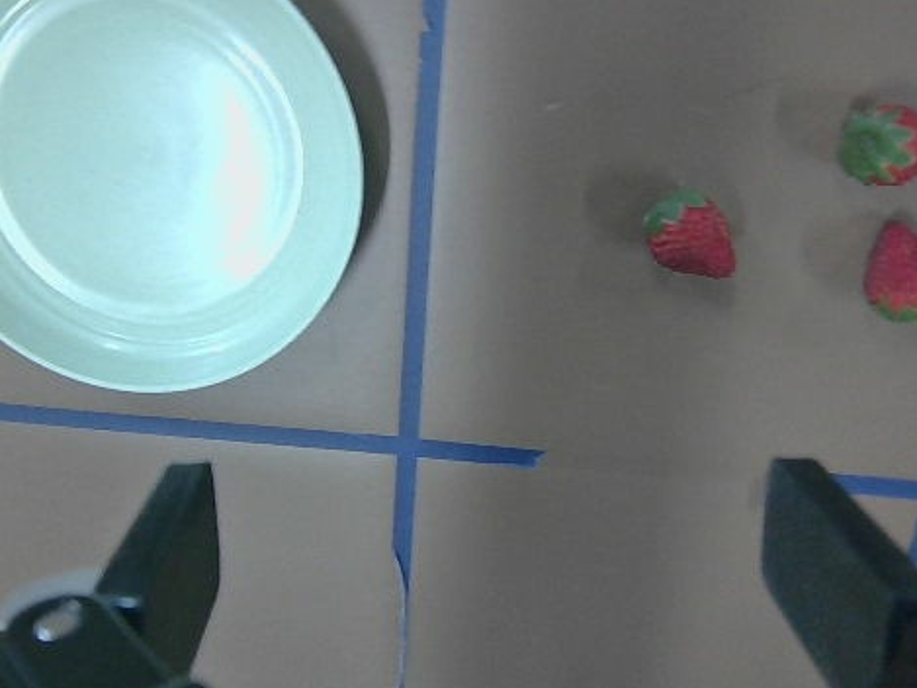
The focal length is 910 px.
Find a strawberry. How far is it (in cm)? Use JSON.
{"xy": [687, 225], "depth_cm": 35.3}
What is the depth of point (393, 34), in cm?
36.7
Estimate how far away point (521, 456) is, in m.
0.424
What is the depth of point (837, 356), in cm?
39.2
